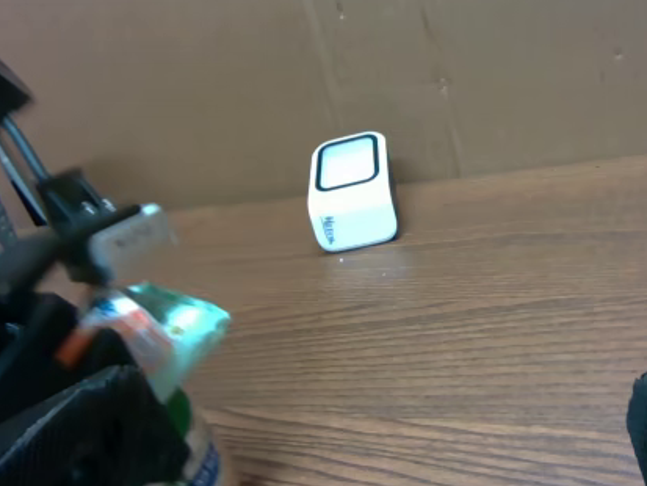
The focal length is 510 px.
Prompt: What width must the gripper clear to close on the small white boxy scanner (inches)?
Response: 3.6

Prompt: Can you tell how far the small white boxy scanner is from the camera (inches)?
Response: 20.8

